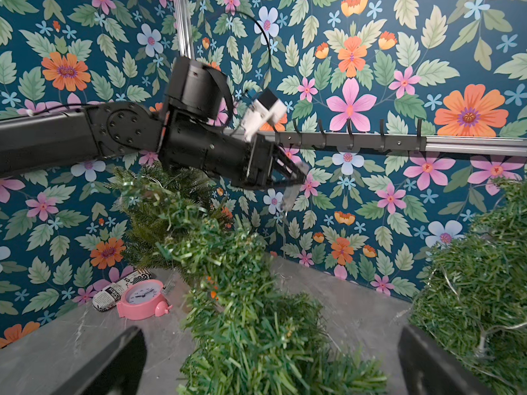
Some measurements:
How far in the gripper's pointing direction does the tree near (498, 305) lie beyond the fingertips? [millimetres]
roughly 136 millimetres
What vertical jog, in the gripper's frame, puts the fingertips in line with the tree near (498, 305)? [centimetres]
13.5 centimetres down
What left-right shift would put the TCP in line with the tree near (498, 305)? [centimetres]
24.9 centimetres right
